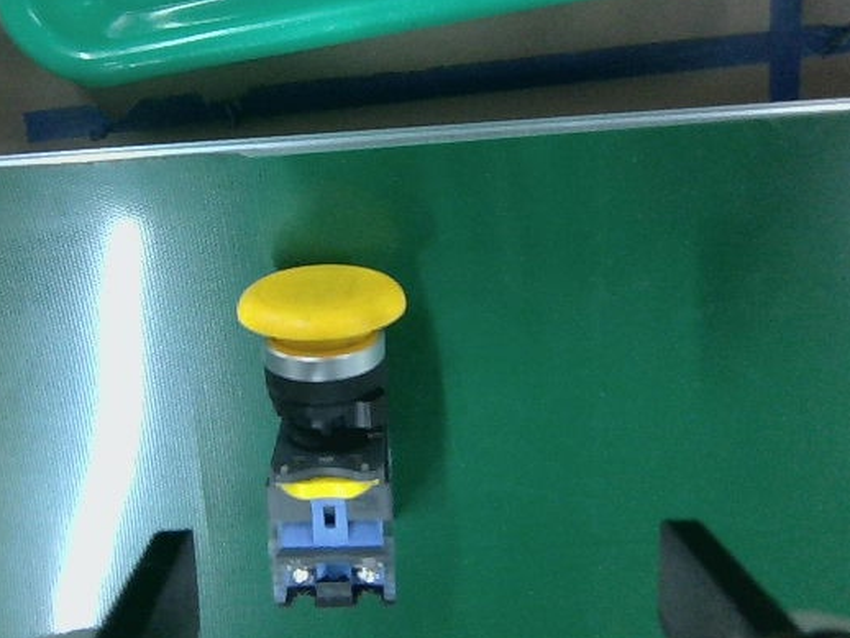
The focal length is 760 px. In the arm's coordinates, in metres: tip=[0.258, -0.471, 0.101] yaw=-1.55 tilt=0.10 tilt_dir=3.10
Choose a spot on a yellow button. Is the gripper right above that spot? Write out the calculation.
Yellow button: pixel (309, 307)
Where the gripper would land: (411, 443)
Offset right in the picture ≈ -0.023 m
Offset up in the picture ≈ 0.044 m
Picture right, in the arm's axes = (cos(yaw), sin(yaw)) = (cos(-1.55), sin(-1.55)) = (0.021, -1.000)
Picture up, in the arm's axes = (-sin(yaw), cos(yaw)) = (1.000, 0.021)
Move = offset right × picture right + offset up × picture up = -0.023 × (0.021, -1.000) + 0.044 × (1.000, 0.021) = (0.044, 0.024) m
Target = tip + move = (0.258, -0.471) + (0.044, 0.024) = (0.302, -0.447) m
Distance to move = √(0.044² + 0.024²) = 0.050 m
Lined up (within 0.02 m)? 0.050 ≥ 0.02, so no
